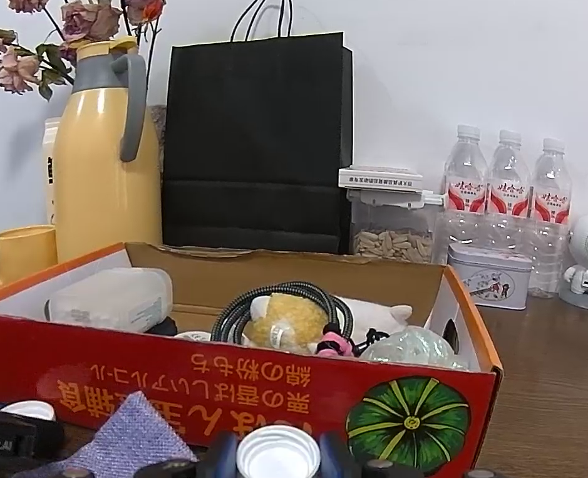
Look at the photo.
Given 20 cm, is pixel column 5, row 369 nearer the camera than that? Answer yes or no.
No.
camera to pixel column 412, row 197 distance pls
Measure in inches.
Around 20.9 in.
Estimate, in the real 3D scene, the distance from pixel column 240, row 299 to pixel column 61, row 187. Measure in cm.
Around 33.6 cm.
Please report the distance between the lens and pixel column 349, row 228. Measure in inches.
Around 23.7 in.
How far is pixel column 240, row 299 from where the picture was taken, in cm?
Around 31.7 cm.
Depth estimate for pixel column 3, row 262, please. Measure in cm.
Around 51.6 cm.
